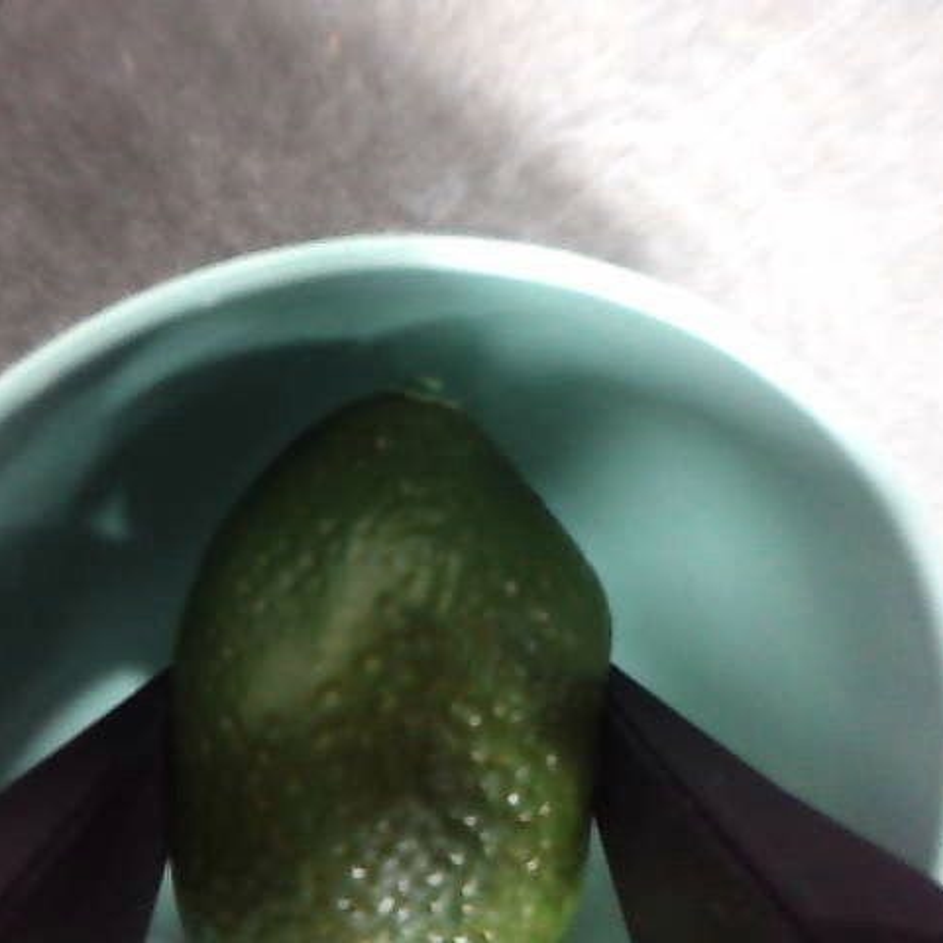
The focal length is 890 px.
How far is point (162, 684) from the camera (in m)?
0.116
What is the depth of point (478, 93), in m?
0.129
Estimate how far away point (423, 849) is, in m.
0.085
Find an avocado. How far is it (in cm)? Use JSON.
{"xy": [393, 647], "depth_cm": 8.7}
